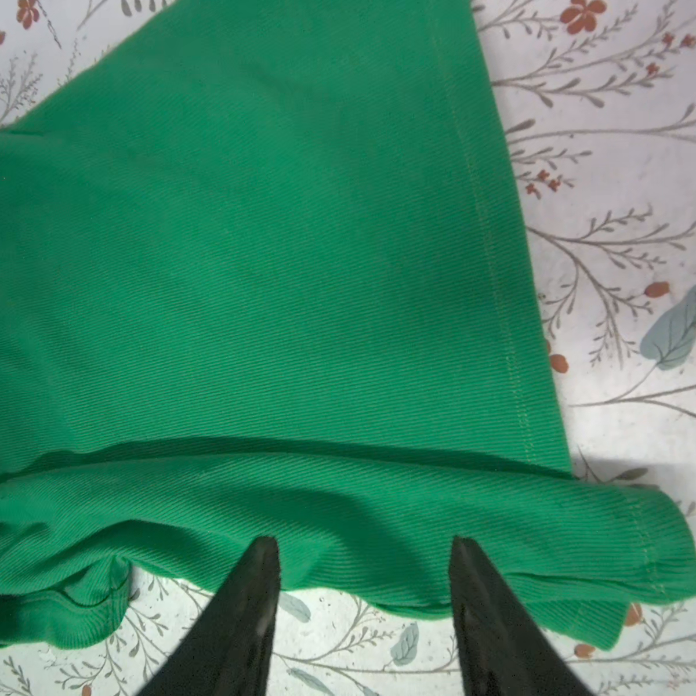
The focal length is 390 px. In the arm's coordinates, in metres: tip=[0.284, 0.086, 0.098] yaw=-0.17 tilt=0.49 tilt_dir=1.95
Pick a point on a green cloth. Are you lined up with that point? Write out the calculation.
Green cloth: at (177, 327)
Where the gripper would land: (409, 449)
Error right in the picture ~ -0.115 m
Error up in the picture ~ 0.049 m
Picture right, in the arm's axes = (cos(yaw), sin(yaw)) = (cos(-0.17), sin(-0.17)) = (0.986, -0.169)
Picture up, in the arm's axes = (-sin(yaw), cos(yaw)) = (0.169, 0.986)
Move = error right * picture right + error up * picture up = -0.115 * (0.986, -0.169) + 0.049 * (0.169, 0.986) = (-0.105, 0.068) m
New position = tip + move = (0.284, 0.086) + (-0.105, 0.068) = (0.179, 0.154) m
Distance to move = sqrt((-0.105)**2 + 0.068**2) = 0.125 m
Lined up (within 0.02 m)? 0.125 >= 0.02, so no
